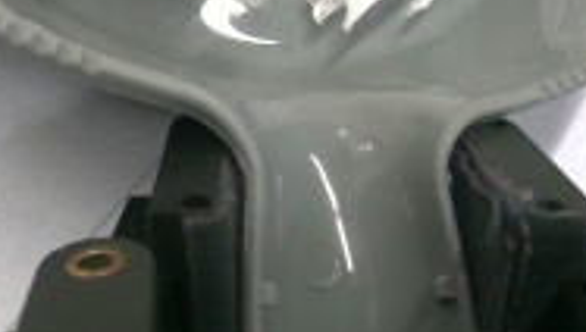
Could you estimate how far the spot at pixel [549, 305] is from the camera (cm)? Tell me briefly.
The camera is separated from the spot at pixel [549, 305] by 8.2 cm.
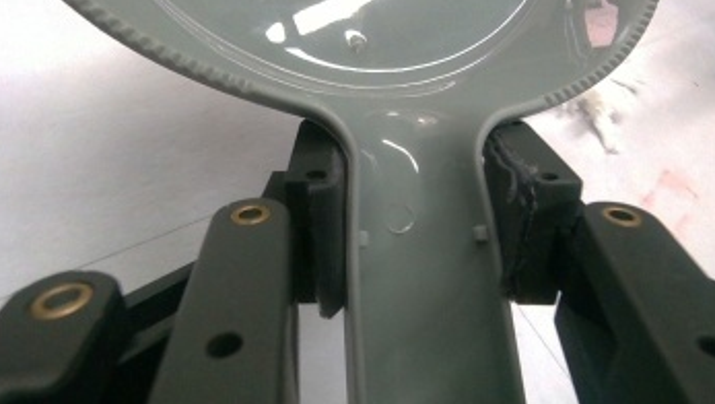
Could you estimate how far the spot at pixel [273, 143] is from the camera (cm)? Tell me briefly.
The camera is separated from the spot at pixel [273, 143] by 20.6 cm.
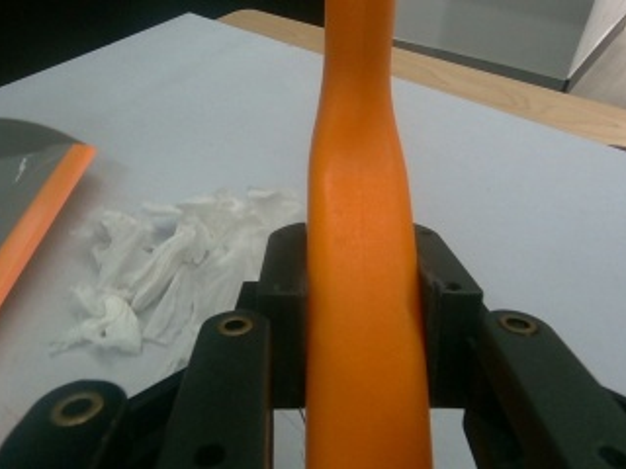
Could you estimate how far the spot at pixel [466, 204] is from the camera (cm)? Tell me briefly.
The camera is separated from the spot at pixel [466, 204] by 28.6 cm.
